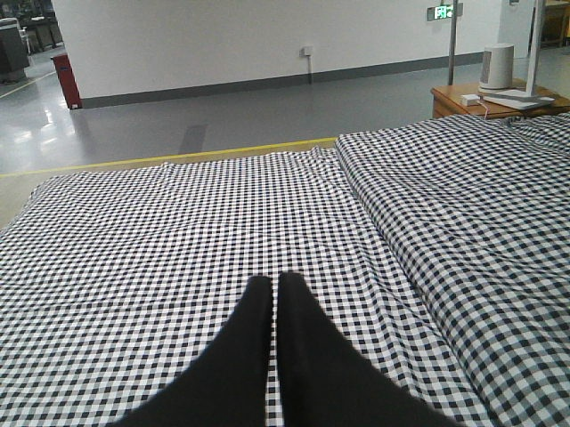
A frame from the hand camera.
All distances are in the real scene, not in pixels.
the spot at pixel (x=307, y=339)–the spot at pixel (x=317, y=389) distance: 16mm
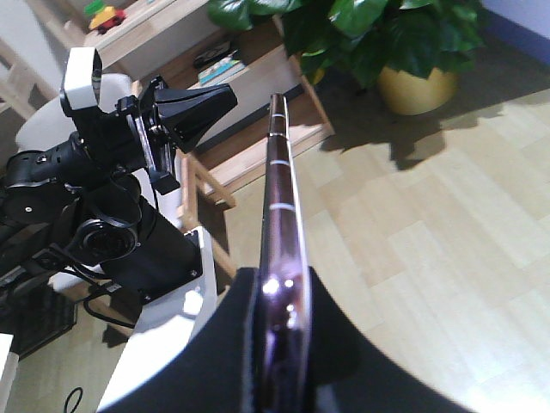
the spot at pixel (x=270, y=393)–the spot at pixel (x=48, y=305) distance: 2267mm
